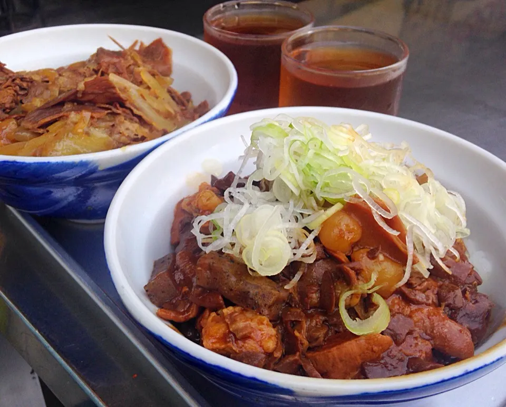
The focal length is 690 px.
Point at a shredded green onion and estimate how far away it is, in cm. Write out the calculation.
Position in the image: (323, 182)
Opposite edges: (194, 220), (458, 195)
Size in pixels = sqrt((458 - 194)^2 + (220 - 195)^2) = 265 px
Actual size ≈ 10.1 cm
Depth = focal length * actual size / size in pixels = 690 * 10.1 / 265 = 26.3 cm
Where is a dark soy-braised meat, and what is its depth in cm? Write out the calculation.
Position in the image: (314, 299)
Opposite edges: (153, 278), (488, 325)
Size in pixels = sqrt((488 - 153)^2 + (325 - 278)^2) = 338 px
Actual size ≈ 12.2 cm
Depth = focal length * actual size / size in pixels = 690 * 12.2 / 338 = 24.9 cm
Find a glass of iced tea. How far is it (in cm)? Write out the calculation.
Position in the image: (342, 69)
Opposite edges: (281, 67), (405, 70)
Size in pixels = sqrt((405 - 281)^2 + (70 - 67)^2) = 124 px
Actual size ≈ 6.3 cm
Depth = focal length * actual size / size in pixels = 690 * 6.3 / 124 = 35.1 cm
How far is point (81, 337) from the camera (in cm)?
27.3
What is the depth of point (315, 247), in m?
0.253
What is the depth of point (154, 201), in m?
0.291
